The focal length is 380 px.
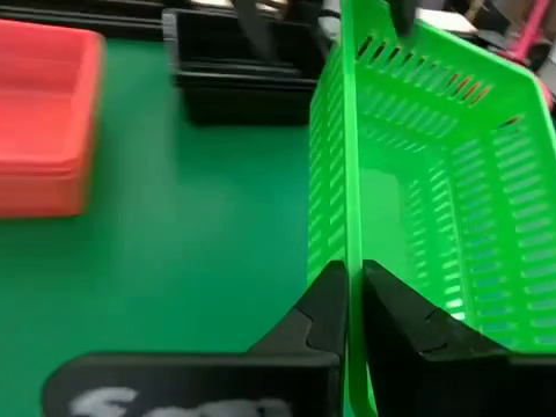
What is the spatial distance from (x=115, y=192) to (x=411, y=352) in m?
0.296

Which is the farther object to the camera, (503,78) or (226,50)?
(226,50)

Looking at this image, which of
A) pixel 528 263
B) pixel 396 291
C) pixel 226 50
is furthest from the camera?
pixel 226 50

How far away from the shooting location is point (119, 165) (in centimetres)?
33.1

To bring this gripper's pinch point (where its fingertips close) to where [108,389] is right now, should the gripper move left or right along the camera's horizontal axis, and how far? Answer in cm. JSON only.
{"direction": "left", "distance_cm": 3.7}

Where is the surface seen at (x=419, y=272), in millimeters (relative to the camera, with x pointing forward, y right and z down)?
(195, 76, 34)

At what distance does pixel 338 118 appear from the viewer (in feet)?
0.451

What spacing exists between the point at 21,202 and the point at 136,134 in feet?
0.372

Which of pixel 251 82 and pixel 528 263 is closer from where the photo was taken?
pixel 528 263

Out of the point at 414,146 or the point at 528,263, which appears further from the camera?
the point at 414,146

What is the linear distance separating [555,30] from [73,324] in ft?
11.339

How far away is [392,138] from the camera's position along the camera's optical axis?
225 mm

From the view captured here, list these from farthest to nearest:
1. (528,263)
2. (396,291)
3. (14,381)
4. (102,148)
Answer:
1. (102,148)
2. (14,381)
3. (528,263)
4. (396,291)

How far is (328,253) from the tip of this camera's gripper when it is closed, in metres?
0.019

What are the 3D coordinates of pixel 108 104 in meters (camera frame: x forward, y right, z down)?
(0.375, -0.160, -0.099)

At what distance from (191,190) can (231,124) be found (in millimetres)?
92

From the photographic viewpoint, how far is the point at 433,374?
51mm

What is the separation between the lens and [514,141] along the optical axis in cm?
19.7

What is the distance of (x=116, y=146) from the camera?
0.343m

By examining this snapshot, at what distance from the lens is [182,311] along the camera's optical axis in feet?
0.847

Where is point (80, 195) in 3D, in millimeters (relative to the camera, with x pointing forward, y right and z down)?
(284, -141, -9)

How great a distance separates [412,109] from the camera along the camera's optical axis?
0.216 meters

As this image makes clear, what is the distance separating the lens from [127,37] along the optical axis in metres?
0.449

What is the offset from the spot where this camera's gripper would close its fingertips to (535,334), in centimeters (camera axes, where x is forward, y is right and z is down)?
(5.2, 9.6, 3.8)

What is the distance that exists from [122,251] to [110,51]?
0.856ft

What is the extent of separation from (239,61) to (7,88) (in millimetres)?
212

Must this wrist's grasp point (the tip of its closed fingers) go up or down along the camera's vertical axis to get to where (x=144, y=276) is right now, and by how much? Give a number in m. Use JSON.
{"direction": "down", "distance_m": 0.028}
